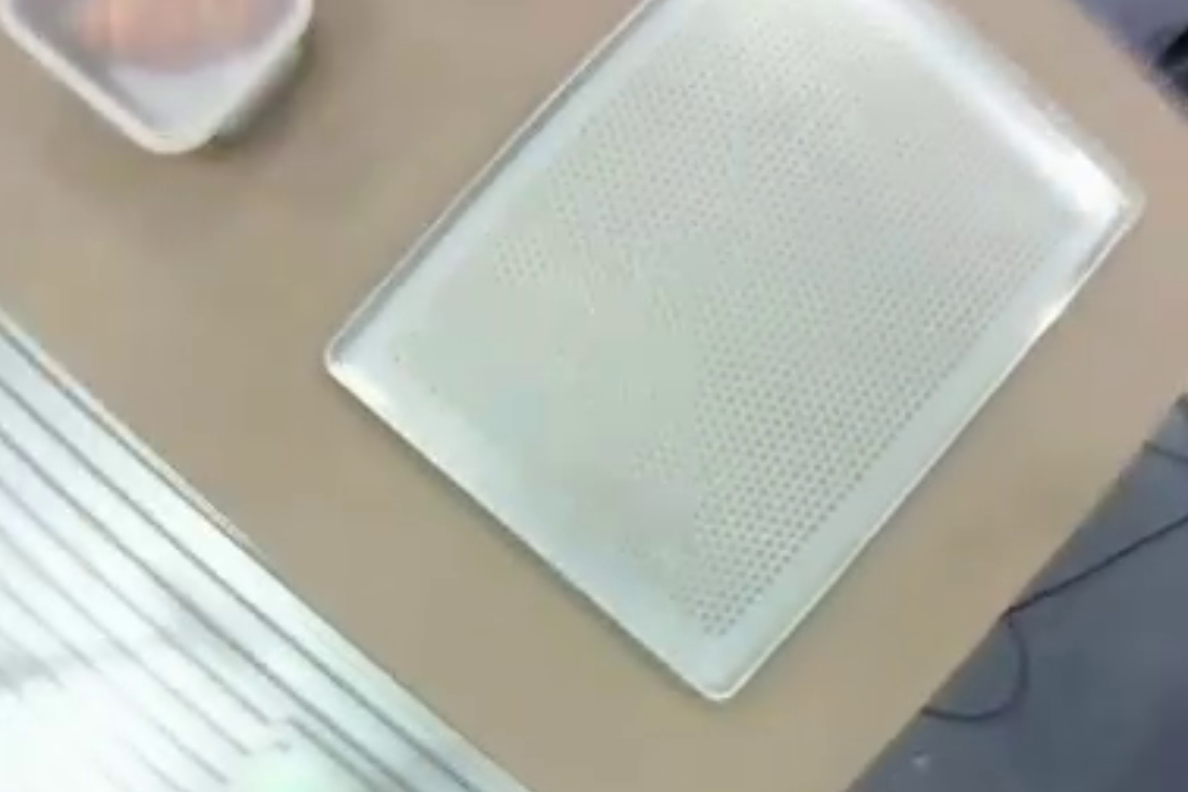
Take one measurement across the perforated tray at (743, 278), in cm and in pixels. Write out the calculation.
Physical span ≈ 30.7 cm
Edges: (545, 110), (941, 455)
Span in pixels = √((941 − 545)² + (455 − 110)²) = 525 px
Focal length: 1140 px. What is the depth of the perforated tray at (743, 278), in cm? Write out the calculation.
Distance = focal length × physical span / span in pixels = 1140 × 30.7 / 525 = 66.7 cm
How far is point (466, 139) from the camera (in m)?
0.63
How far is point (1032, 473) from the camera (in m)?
0.65
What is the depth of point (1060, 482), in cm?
65.2
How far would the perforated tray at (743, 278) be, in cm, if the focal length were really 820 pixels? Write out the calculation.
Distance = focal length × physical span / span in pixels = 820 × 30.7 / 525 = 48.0 cm
